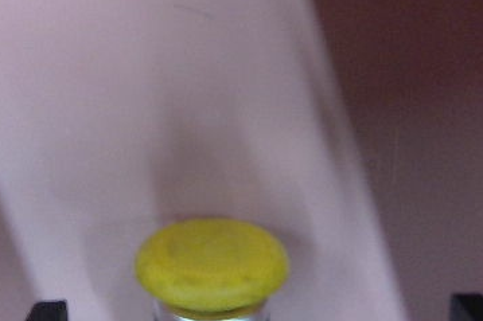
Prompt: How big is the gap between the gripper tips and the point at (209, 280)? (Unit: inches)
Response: approximately 1 in

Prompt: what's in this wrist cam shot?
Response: A blurry view of a yellow rounded object with something shiny under it, on a pale surface with a dark brownish area to the right.

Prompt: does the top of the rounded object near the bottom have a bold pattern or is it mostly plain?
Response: mostly plain, faint smudges

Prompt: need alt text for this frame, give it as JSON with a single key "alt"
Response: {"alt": "Blurry close view of a yellow rounded object on a pale surface beside a dark brownish area"}

